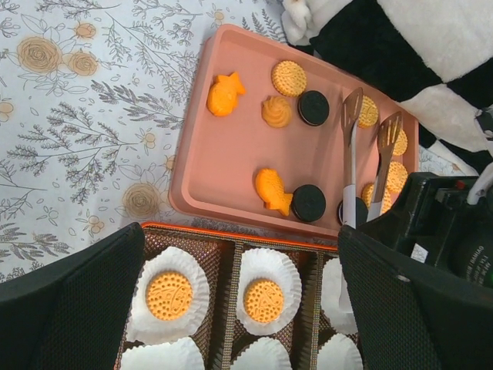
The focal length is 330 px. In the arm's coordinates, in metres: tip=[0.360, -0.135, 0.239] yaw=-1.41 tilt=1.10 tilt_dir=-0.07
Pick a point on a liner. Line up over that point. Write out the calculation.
Liner: at (266, 264)
Going straight down, the gripper lands at: (157, 240)
Gap right in the image ~ 0.128 m
Gap up in the image ~ -0.026 m
Image right, in the arm's axes = (cos(yaw), sin(yaw)) = (cos(-1.41), sin(-1.41)) = (0.160, -0.987)
Image up, in the arm's axes = (-sin(yaw), cos(yaw)) = (0.987, 0.160)
Move = gap right * image right + gap up * image up = 0.128 * (0.160, -0.987) + (-0.026) * (0.987, 0.160) = (-0.005, -0.130) m
Goal = tip + move = (0.360, -0.135) + (-0.005, -0.130) = (0.355, -0.265) m
Distance to move = sqrt((-0.005)**2 + (-0.130)**2) = 0.130 m
Lined up to begin with (within 0.02 m)? 0.130 >= 0.02, so no
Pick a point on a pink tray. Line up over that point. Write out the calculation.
Pink tray: at (229, 146)
Going straight down, the gripper lands at: (157, 240)
Gap right in the image ~ 0.078 m
Gap up in the image ~ 0.111 m
Image right, in the arm's axes = (cos(yaw), sin(yaw)) = (cos(-1.41), sin(-1.41)) = (0.160, -0.987)
Image up, in the arm's axes = (-sin(yaw), cos(yaw)) = (0.987, 0.160)
Move = gap right * image right + gap up * image up = 0.078 * (0.160, -0.987) + 0.111 * (0.987, 0.160) = (0.122, -0.059) m
Goal = tip + move = (0.360, -0.135) + (0.122, -0.059) = (0.482, -0.194) m
Distance to move = sqrt(0.122**2 + (-0.059)**2) = 0.136 m
Lined up to begin with (within 0.02 m)? 0.136 >= 0.02, so no
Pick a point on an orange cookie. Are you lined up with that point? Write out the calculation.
Orange cookie: at (264, 296)
Going straight down, the gripper lands at: (157, 240)
Gap right in the image ~ 0.122 m
Gap up in the image ~ -0.061 m
Image right, in the arm's axes = (cos(yaw), sin(yaw)) = (cos(-1.41), sin(-1.41)) = (0.160, -0.987)
Image up, in the arm's axes = (-sin(yaw), cos(yaw)) = (0.987, 0.160)
Move = gap right * image right + gap up * image up = 0.122 * (0.160, -0.987) + (-0.061) * (0.987, 0.160) = (-0.041, -0.130) m
Goal = tip + move = (0.360, -0.135) + (-0.041, -0.130) = (0.319, -0.265) m
Distance to move = sqrt((-0.041)**2 + (-0.130)**2) = 0.136 m
Lined up (within 0.02 m)? 0.136 >= 0.02, so no
